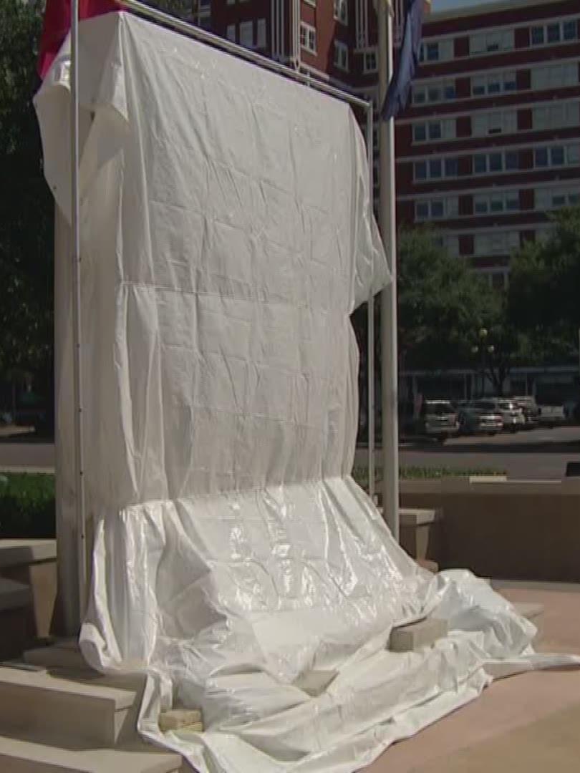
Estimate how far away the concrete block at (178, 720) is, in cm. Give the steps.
Endpoints: (159, 719), (202, 720)
Real size ≈ 21.1 cm
Apparent size = √((202 − 159)² + (720 − 719)²) = 43 px
Focal length ≈ 1180 px
Depth = focal length × real size / apparent size = 1180 × 21.1 / 43 = 579.0 cm
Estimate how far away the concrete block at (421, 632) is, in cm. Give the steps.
Endpoints: (388, 644), (447, 626)
Real size ≈ 39.7 cm
Apparent size = √((447 − 388)² + (644 − 626)²) = 62 px
Depth = focal length × real size / apparent size = 1180 × 39.7 / 62 = 755.6 cm
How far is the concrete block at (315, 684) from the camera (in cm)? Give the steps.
Endpoints: (294, 680), (334, 680)
Real size ≈ 21.7 cm
Apparent size = 334 − 294 = 40 px
Depth = focal length × real size / apparent size = 1180 × 21.7 / 40 = 640.1 cm
